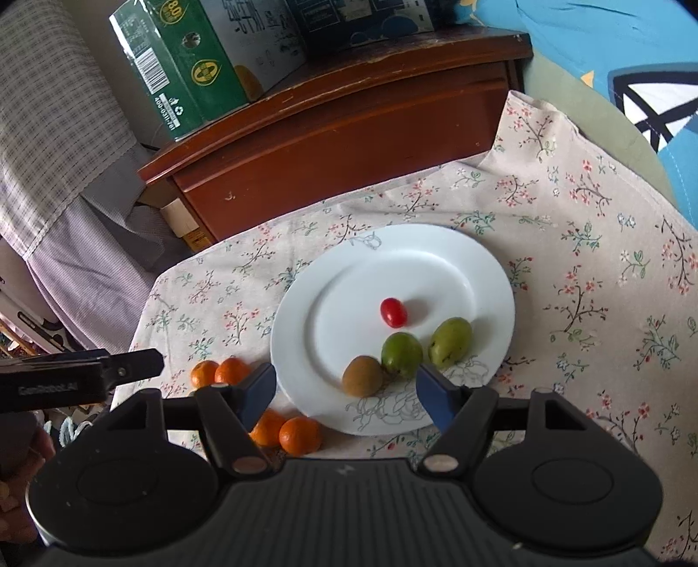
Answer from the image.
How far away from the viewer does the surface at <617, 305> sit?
19.2 centimetres
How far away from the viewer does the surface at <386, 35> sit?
39.8 centimetres
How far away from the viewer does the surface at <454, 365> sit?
21.1 centimetres
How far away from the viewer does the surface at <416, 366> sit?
21.2 centimetres
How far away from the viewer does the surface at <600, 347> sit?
17.9 centimetres
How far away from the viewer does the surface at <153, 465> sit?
5.0 centimetres
